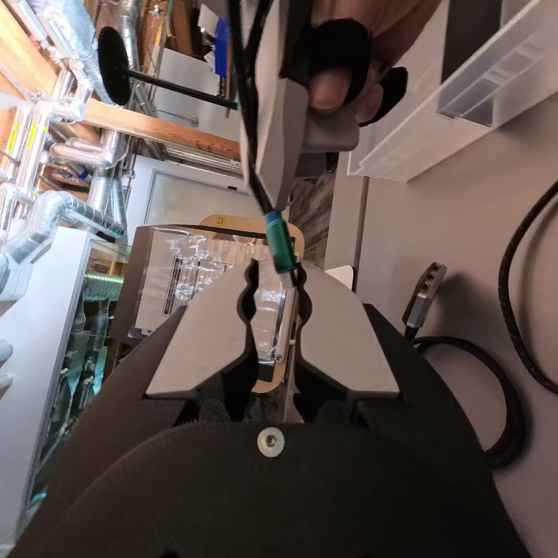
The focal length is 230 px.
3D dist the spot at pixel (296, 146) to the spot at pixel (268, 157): 0.015 meters
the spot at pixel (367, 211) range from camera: 0.488 meters
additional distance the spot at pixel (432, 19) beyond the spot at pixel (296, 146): 0.234 meters
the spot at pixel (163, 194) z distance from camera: 3.928 meters
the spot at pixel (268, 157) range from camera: 0.115 meters
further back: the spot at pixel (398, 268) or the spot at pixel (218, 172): the spot at pixel (218, 172)
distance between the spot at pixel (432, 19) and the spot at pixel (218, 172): 4.844 meters
